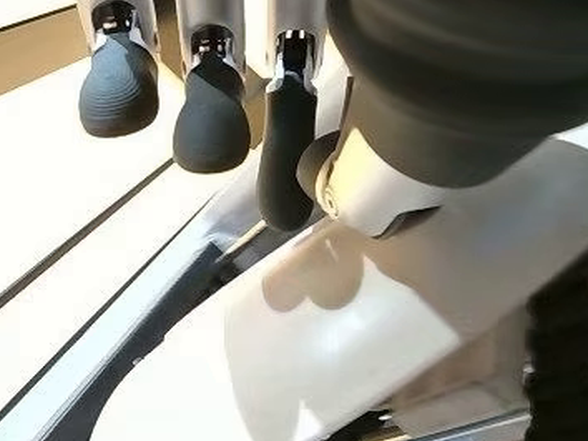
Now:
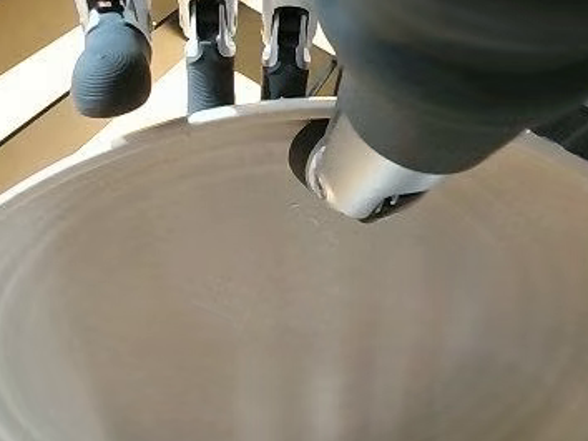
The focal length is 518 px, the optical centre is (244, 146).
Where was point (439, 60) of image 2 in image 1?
on the gripper
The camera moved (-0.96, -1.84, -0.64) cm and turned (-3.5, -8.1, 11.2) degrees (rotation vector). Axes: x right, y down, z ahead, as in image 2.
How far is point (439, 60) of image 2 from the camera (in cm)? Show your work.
Match in image 1: it moves with the camera, so can't triangulate
Depth ≈ 6.3 cm
